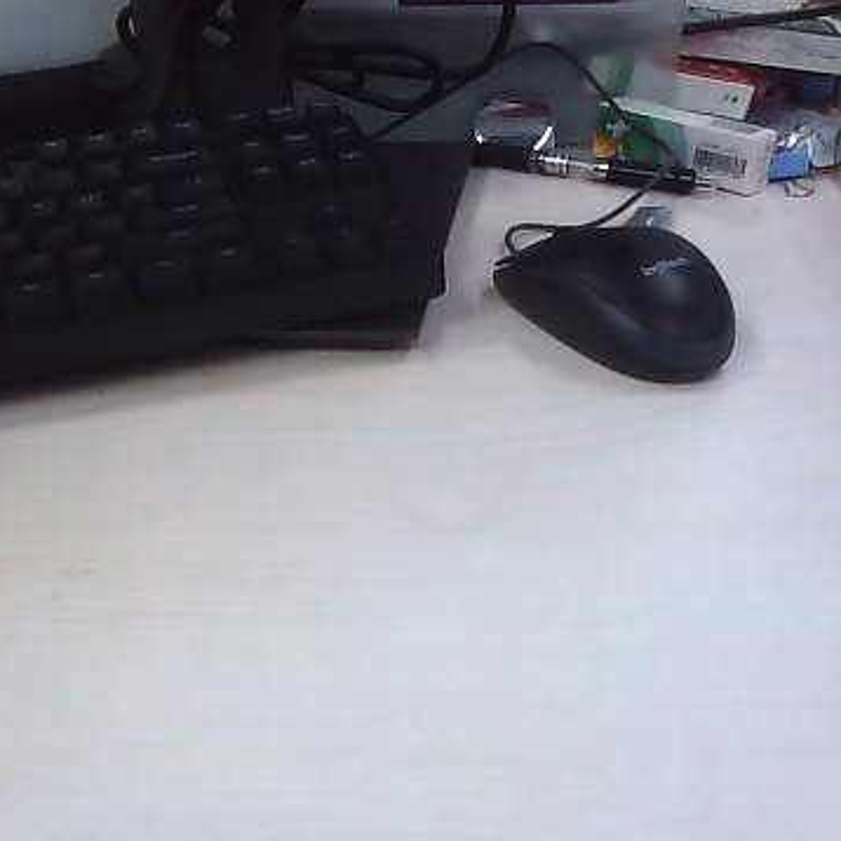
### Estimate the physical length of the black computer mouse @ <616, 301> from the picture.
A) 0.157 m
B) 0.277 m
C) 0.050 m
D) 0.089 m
D

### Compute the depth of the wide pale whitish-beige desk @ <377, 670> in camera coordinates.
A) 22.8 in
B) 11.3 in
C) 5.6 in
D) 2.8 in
B

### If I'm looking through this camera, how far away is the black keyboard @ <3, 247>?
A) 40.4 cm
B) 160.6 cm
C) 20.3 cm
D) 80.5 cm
A

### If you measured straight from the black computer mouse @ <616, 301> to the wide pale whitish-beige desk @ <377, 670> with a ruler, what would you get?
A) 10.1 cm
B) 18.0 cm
B

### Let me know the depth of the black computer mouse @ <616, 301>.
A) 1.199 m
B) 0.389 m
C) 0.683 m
B

